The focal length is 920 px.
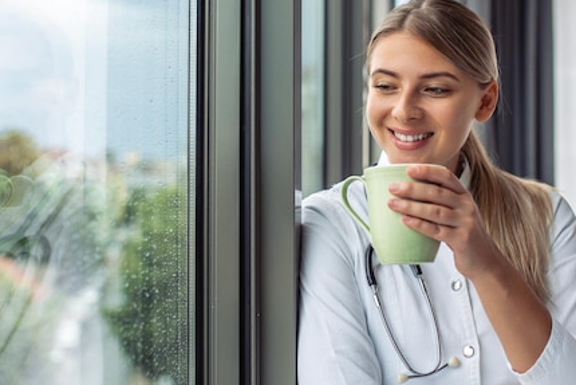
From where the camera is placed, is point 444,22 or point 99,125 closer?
point 99,125

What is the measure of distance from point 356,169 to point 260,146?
151 centimetres

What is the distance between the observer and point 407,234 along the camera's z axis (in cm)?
92

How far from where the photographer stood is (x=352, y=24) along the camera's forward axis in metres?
2.52

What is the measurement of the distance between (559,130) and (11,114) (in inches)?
154

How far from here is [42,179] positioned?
62 centimetres

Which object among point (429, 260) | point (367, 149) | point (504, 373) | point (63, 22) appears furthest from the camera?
point (367, 149)

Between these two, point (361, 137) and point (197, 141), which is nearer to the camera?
point (197, 141)

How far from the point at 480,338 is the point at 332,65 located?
1338mm

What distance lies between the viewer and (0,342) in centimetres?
58

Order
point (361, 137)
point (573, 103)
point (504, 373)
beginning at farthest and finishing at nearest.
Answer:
point (573, 103) > point (361, 137) > point (504, 373)

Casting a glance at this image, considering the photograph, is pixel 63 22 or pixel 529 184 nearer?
pixel 63 22

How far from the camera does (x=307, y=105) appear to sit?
197cm

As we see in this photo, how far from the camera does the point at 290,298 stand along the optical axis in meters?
1.08

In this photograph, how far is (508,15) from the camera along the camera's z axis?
3451 millimetres

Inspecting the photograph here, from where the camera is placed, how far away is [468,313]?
117cm

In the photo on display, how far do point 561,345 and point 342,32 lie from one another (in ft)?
4.90

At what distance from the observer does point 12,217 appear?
572mm

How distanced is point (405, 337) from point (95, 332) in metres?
0.50

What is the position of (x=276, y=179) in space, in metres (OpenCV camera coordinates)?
(-0.01, -0.02, 1.07)

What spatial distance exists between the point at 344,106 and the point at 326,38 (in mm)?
198

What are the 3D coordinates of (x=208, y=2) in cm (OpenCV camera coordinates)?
(-9, -22, 105)

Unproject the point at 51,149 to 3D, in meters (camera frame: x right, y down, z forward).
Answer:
(-0.16, -0.03, 0.63)
